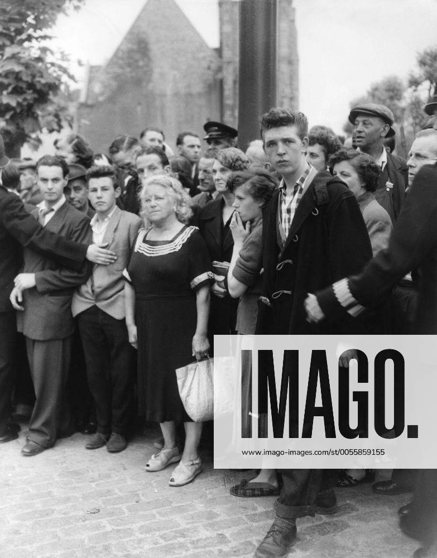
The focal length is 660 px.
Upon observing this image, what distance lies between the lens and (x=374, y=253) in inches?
157

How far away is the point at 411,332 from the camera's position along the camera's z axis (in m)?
3.37

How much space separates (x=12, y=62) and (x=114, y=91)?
16593 mm

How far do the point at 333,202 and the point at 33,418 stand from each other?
3190mm

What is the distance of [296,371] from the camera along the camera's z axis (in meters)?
3.60

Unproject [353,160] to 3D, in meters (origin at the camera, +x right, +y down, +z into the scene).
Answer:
(0.86, -0.76, 4.18)

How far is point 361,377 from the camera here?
370cm

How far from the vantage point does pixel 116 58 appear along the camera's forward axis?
78.1ft

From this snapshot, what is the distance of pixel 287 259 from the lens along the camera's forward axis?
3.57 m

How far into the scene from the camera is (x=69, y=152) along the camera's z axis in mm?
6684

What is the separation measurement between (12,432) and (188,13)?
21.7 metres

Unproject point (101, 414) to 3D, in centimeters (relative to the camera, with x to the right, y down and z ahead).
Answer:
(-93, 108, 523)

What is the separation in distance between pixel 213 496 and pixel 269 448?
0.60 meters

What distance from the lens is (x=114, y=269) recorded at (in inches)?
198

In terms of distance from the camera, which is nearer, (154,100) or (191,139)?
(191,139)

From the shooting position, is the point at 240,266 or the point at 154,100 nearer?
the point at 240,266

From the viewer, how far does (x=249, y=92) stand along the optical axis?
559 cm

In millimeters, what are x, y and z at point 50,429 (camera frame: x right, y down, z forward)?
(-1338, 1198, 5223)

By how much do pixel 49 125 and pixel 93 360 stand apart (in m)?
4.79

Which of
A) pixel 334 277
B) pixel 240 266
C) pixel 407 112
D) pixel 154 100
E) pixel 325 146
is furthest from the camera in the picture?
pixel 154 100

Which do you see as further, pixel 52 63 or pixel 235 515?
pixel 52 63

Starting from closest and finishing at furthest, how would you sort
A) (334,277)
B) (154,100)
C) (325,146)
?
(334,277) → (325,146) → (154,100)

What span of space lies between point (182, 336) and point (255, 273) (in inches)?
31.3
